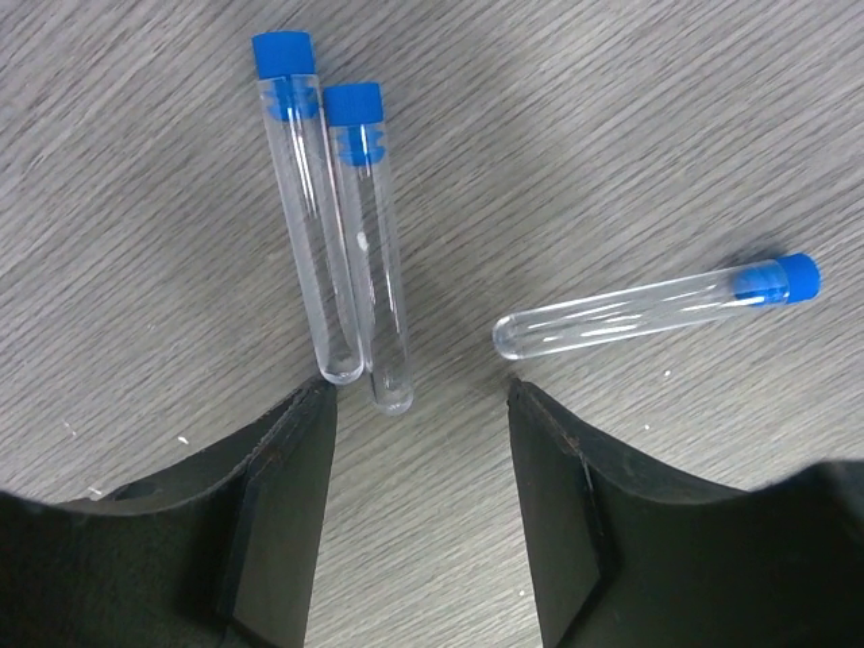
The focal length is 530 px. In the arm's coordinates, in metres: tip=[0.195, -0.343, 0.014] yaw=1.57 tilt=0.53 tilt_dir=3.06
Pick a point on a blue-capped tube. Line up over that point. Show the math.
Blue-capped tube: at (289, 91)
Going straight down, the gripper lands at: (420, 385)
Gap right in the picture ≈ -0.028 m
Gap up in the picture ≈ 0.077 m
Picture right, in the arm's axes = (cos(yaw), sin(yaw)) = (cos(1.57), sin(1.57)) = (0.001, 1.000)
Picture up, in the arm's axes = (-sin(yaw), cos(yaw)) = (-1.000, 0.001)
Move = gap right × picture right + gap up × picture up = -0.028 × (0.001, 1.000) + 0.077 × (-1.000, 0.001) = (-0.077, -0.028) m
Target = tip + move = (0.195, -0.343) + (-0.077, -0.028) = (0.118, -0.371) m
Length of the move = √((-0.077)² + (-0.028)²) = 0.082 m
Already lined up (within 0.02 m)? 0.082 ≥ 0.02, so no
